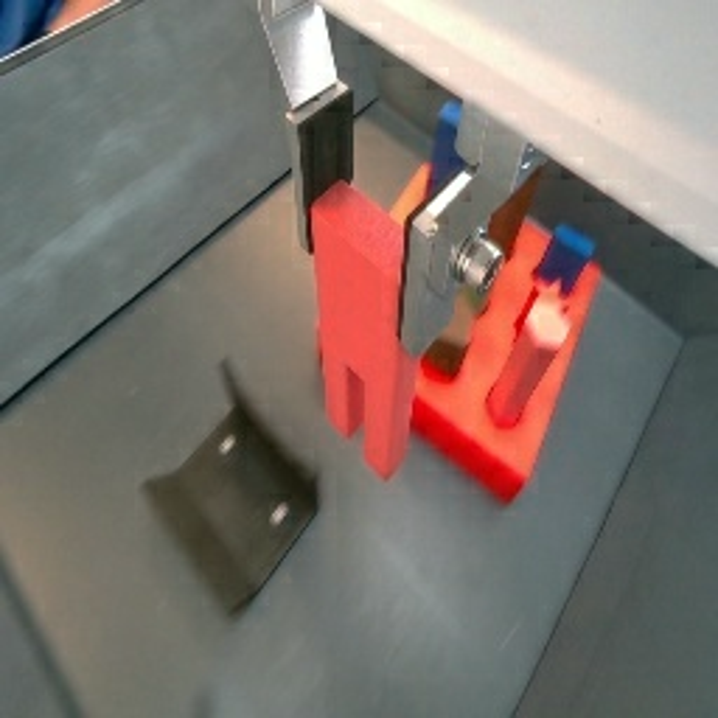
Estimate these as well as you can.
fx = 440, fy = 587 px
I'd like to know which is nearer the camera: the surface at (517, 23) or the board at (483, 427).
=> surface at (517, 23)
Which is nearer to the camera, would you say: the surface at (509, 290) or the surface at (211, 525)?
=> surface at (211, 525)
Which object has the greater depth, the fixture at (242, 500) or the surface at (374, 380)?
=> fixture at (242, 500)
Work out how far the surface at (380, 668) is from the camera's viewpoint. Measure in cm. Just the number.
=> 37
